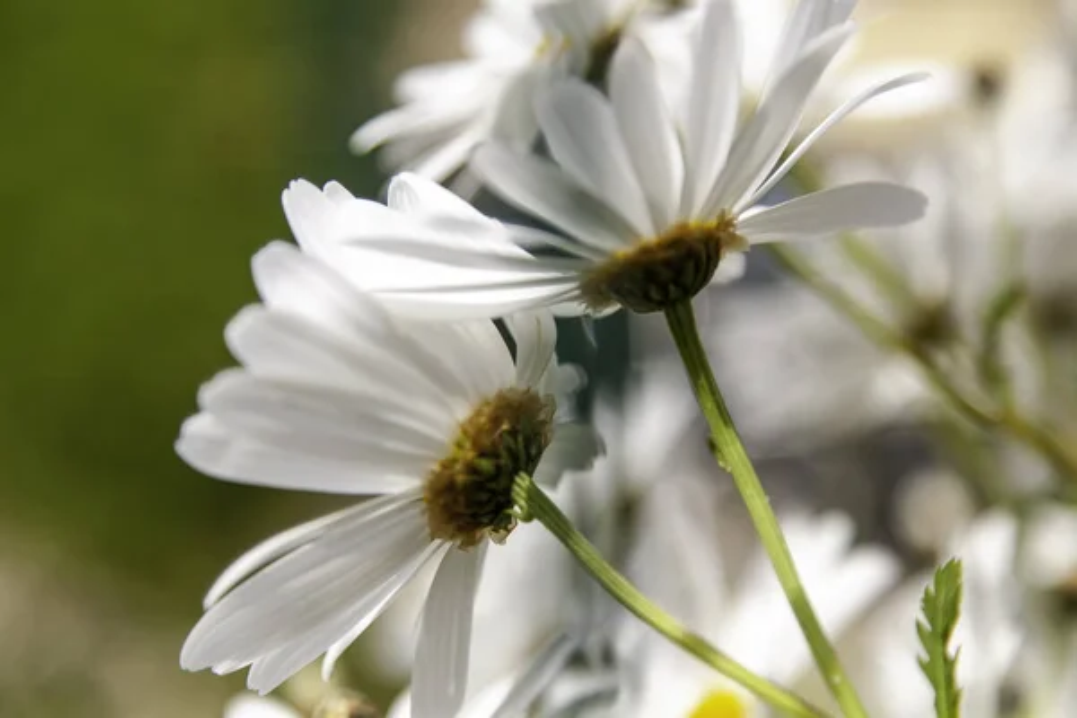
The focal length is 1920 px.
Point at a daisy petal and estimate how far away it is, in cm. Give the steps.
Position in the image: (313, 595)
Opposite edges: (187, 668), (424, 519)
Size in the image = sqrt((424 - 187)^2 + (668 - 519)^2) = 280 px
True size: about 2.6 cm
Distance = focal length * true size / size in the image = 1920 * 2.6 / 280 = 17.8 cm
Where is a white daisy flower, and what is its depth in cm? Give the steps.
Position in the image: (367, 446)
Opposite edges: (273, 686), (410, 327)
Size in the image = sqrt((410 - 273)^2 + (686 - 327)^2) = 384 px
True size: about 3.5 cm
Distance = focal length * true size / size in the image = 1920 * 3.5 / 384 = 17.5 cm
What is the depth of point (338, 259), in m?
0.17
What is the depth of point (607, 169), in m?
0.17
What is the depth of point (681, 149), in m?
0.18
